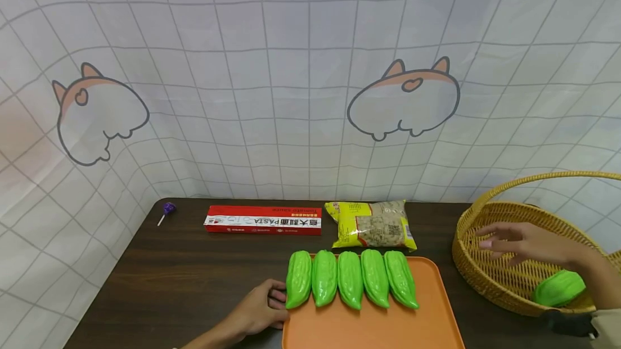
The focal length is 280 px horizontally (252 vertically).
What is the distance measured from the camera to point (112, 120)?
559 millimetres

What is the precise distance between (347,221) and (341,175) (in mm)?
125

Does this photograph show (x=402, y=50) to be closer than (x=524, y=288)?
Yes

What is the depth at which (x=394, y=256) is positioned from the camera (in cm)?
56.2

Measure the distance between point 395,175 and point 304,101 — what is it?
1.013ft

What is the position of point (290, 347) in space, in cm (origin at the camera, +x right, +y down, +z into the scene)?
(-3.3, 32.8, 46.6)

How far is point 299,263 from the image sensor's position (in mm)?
550

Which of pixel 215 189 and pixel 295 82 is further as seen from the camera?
pixel 215 189

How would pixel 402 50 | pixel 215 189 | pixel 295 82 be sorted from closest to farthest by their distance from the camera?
1. pixel 402 50
2. pixel 295 82
3. pixel 215 189

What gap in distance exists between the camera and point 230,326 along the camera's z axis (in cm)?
41.4

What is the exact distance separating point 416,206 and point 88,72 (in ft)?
2.703

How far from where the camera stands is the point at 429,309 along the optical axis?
0.515 meters

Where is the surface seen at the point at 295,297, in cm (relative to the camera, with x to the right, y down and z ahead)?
(-2.7, 24.9, 50.3)

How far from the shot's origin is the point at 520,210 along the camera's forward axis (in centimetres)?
63.0

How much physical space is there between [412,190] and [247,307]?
1.641 ft

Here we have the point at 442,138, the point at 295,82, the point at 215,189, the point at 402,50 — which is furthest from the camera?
the point at 215,189

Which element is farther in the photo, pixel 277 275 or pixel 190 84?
pixel 277 275

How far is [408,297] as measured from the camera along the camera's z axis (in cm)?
49.5

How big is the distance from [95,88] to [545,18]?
740 millimetres

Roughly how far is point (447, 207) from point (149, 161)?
2.559 feet

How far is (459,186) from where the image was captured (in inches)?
27.15

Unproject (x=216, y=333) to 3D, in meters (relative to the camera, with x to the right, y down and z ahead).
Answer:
(-0.138, 0.260, 0.401)

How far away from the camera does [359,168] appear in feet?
2.159
